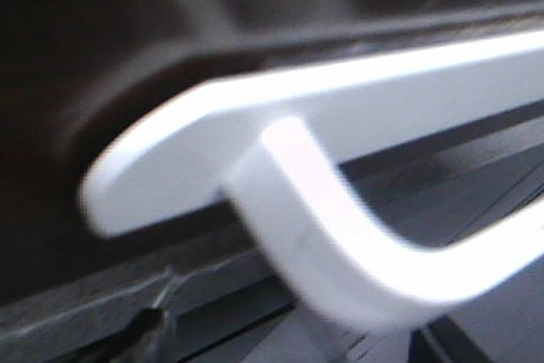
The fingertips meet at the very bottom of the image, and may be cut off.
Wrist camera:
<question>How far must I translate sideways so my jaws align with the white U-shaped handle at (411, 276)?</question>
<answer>right by 15 mm</answer>
